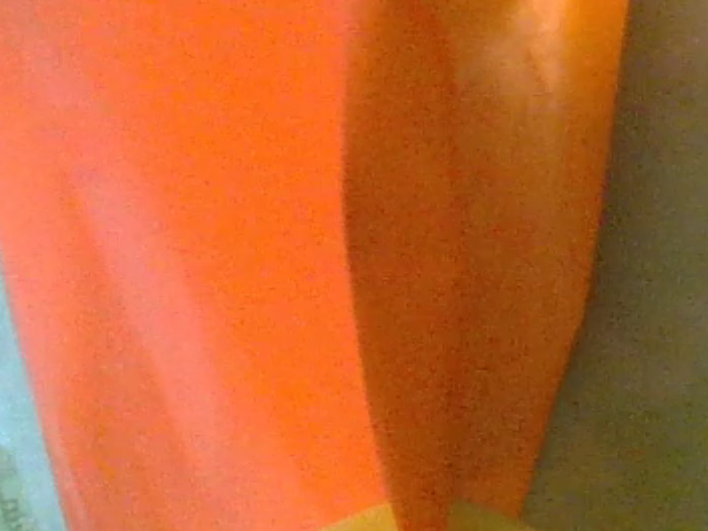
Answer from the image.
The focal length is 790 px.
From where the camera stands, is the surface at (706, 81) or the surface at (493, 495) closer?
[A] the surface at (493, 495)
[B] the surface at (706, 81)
[B]
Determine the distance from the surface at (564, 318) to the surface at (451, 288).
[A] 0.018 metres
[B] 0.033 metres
[A]
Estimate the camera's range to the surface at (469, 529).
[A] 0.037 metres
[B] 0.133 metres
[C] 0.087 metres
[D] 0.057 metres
[C]
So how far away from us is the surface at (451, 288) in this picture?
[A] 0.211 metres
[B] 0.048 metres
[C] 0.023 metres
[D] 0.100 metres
[D]
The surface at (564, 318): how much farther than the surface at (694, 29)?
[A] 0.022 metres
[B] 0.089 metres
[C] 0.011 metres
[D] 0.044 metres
[A]
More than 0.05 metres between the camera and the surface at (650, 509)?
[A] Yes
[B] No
[A]
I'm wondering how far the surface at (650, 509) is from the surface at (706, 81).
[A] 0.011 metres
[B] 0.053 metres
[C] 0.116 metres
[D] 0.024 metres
[B]
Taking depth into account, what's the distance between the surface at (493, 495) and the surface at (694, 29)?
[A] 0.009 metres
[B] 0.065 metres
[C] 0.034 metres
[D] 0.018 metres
[B]
